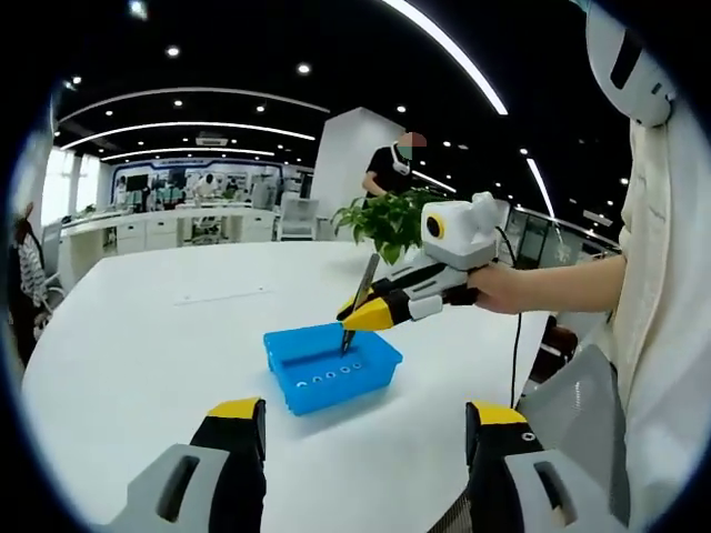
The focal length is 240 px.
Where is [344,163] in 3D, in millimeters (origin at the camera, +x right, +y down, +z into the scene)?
(-333, -1749, 2886)

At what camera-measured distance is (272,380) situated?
0.294 metres

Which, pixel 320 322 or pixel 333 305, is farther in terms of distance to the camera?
pixel 333 305

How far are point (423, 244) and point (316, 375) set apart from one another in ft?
0.765

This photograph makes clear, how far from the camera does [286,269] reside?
74.7cm

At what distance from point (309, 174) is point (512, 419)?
5.707 meters

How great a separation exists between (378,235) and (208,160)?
5.314m

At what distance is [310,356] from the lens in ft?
1.165

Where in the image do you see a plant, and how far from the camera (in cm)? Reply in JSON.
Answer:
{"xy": [390, 223], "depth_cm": 70.9}

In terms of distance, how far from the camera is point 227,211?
231.3cm

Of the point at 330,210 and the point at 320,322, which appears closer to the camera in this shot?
the point at 320,322

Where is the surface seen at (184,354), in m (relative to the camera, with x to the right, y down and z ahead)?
(-0.294, 0.102, 0.279)

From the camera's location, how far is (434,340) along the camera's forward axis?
486 millimetres

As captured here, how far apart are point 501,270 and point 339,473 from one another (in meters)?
0.277

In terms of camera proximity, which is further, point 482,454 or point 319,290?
point 319,290

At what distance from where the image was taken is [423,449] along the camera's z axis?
0.228m

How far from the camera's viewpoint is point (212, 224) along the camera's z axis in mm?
3575

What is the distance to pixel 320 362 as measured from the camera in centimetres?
34.9
